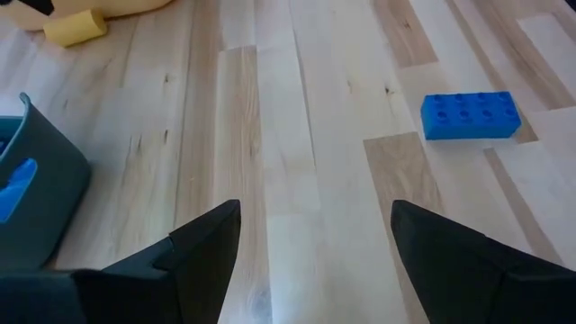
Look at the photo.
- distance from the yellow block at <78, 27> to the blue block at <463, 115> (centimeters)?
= 43.3
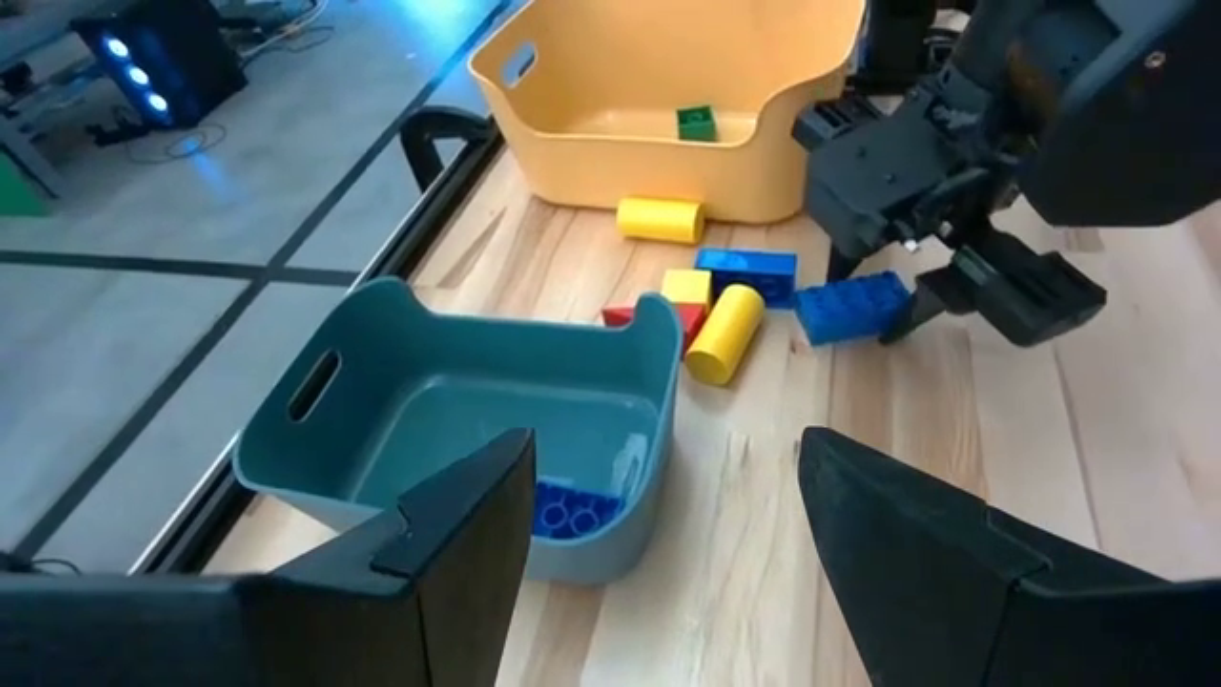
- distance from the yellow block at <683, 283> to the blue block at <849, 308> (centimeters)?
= 10.3
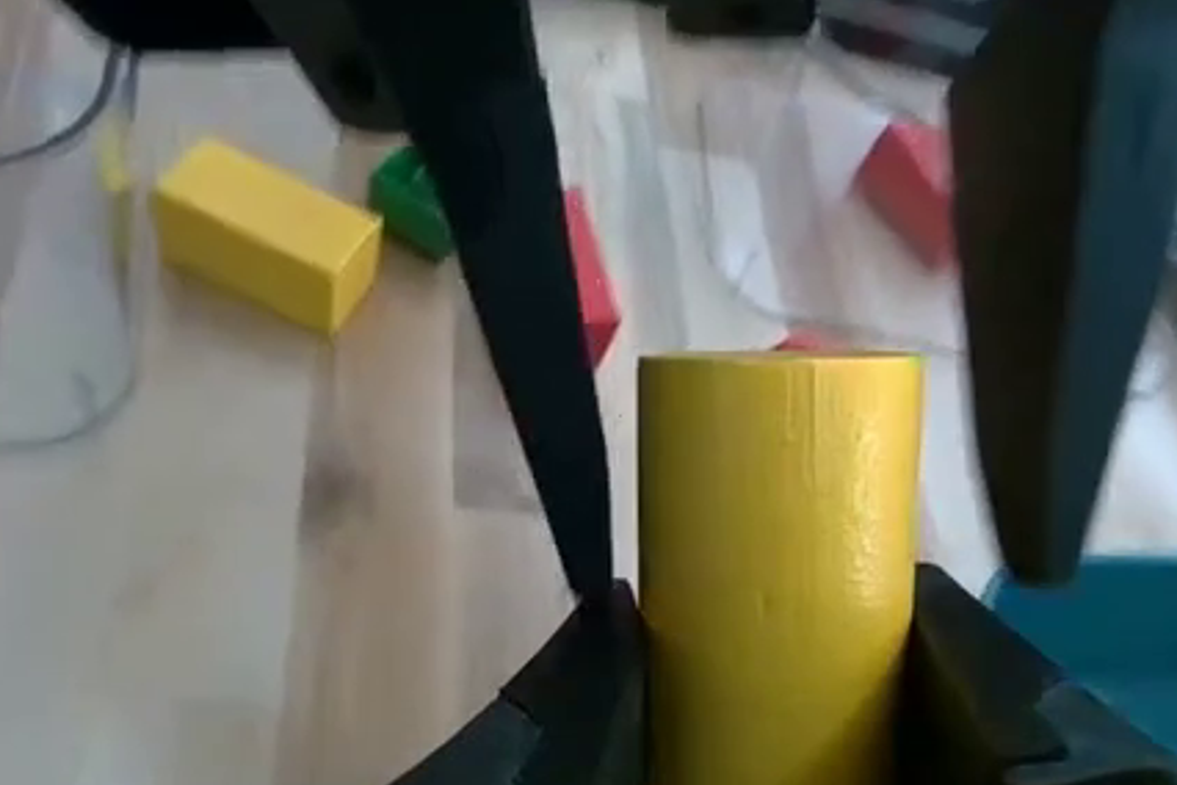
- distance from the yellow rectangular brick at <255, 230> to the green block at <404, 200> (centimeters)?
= 5.5
